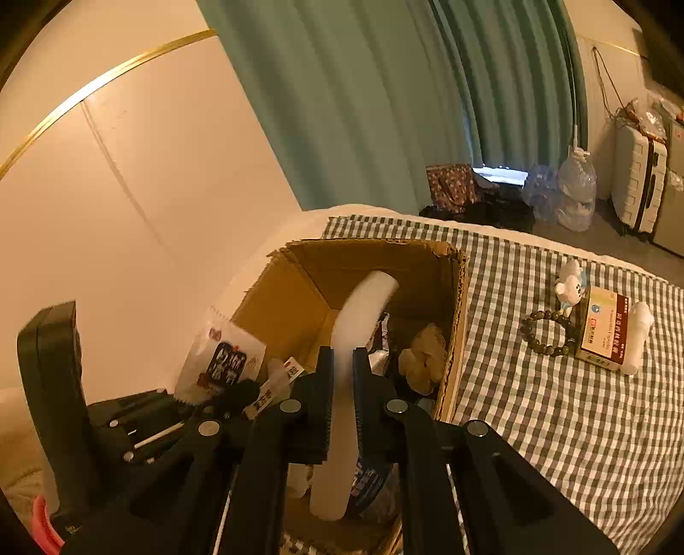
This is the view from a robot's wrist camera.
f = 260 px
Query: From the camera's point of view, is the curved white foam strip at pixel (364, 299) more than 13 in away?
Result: No
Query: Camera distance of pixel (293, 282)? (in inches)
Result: 13.2 in
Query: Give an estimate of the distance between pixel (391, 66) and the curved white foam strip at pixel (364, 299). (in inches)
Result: 46.7 in
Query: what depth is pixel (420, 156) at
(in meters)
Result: 1.141 m
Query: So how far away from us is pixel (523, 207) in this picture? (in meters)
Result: 1.176 m
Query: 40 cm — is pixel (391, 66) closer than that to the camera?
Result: No
